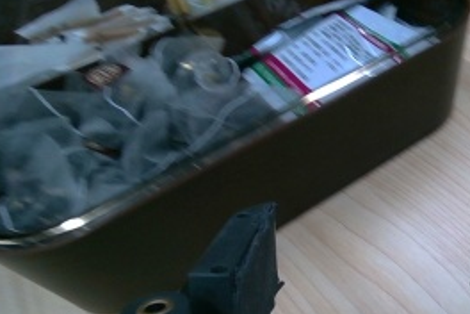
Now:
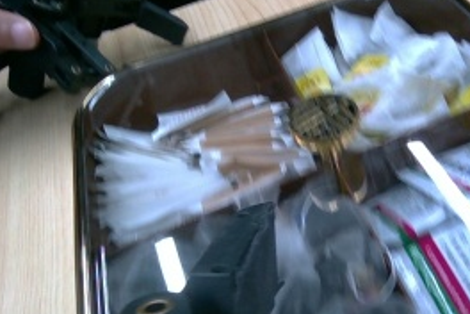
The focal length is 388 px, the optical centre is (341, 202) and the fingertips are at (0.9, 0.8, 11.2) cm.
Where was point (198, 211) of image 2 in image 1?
[65, 69]
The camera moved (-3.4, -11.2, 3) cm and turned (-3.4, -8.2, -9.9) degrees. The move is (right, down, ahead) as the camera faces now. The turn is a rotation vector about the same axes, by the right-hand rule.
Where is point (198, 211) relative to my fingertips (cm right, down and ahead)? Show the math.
Same point in image 1: (65, 69)
Lens distortion: small
With the camera's turn undone = (65, 69) rotated by (3.4, 8.2, 9.9) degrees = (162, 16)
Shift in y = 16 - 211 = -195 px
Pixels from centre = 16 - 202 = -186 px
Depth = (focal length · move down - pixels from centre · move ahead) / shift = (388 · (-11.2) - (-186) · 3) / (-195) = (-4345.6 - (-558)) / (-195) = -3787.6 / (-195) = 19.4 cm
Right of the camera = (x - centre x) · depth / focal length = (198 - 341) · 19.4 / 388 = -7.1 cm
Down from the camera = (y - centre y) · depth / focal length = (211 - 202) · 19.4 / 388 = 0.5 cm
Offset = (right, down, depth) - fingertips = (-7.1, 0.5, 19.4) - (0.9, 0.8, 11.2) = (-8.0, -0.3, 8.2) cm
Between the fingers? no
